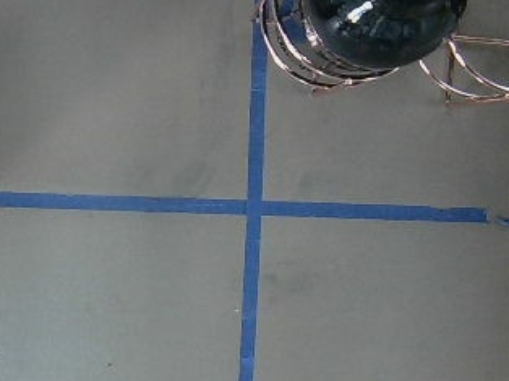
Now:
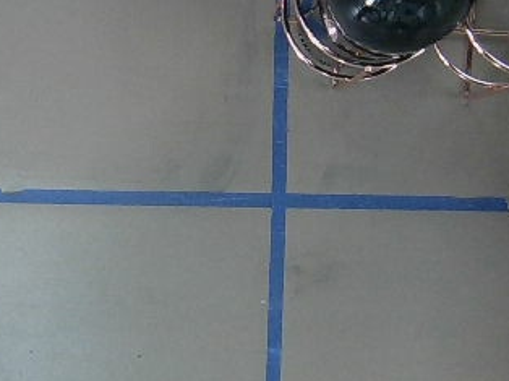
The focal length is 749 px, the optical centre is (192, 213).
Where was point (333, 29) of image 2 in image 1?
[312, 36]
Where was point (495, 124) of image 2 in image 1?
[475, 133]
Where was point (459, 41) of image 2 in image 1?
[441, 50]
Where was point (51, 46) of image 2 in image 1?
[20, 43]
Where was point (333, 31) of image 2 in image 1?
[312, 38]
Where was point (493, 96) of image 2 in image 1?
[475, 107]
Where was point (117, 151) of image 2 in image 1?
[88, 154]
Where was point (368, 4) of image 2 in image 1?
[350, 18]
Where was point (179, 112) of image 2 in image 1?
[152, 115]
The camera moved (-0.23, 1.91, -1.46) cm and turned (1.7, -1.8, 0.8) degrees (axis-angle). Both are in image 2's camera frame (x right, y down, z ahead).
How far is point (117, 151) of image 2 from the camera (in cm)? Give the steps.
Same point in image 1: (88, 154)
Lens distortion: small
Corrected for the turn = (88, 154) rotated by (-1.7, 1.8, -0.8) degrees = (111, 178)
Shift in y = 178 − 151 = 27 px
Pixels from centre = 178 − 213 = -35 px
Depth = (focal length × move down − pixels from centre × move ahead) ÷ shift = (749 × 1.91 − (-35) × (-1.46)) ÷ 27 = (1430.59 − 51.1) ÷ 27 = 1379.49 ÷ 27 = 51.1 cm
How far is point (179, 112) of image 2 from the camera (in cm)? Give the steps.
Same point in image 1: (152, 115)
Lens distortion: small
Corrected for the turn = (152, 115) rotated by (-1.7, 1.8, -0.8) degrees = (174, 138)
Shift in y = 138 − 112 = 26 px
Pixels from centre = 138 − 213 = -75 px
Depth = (focal length × move down − pixels from centre × move ahead) ÷ shift = (749 × 1.91 − (-75) × (-1.46)) ÷ 26 = (1430.59 − 109.5) ÷ 26 = 1321.09 ÷ 26 = 50.8 cm
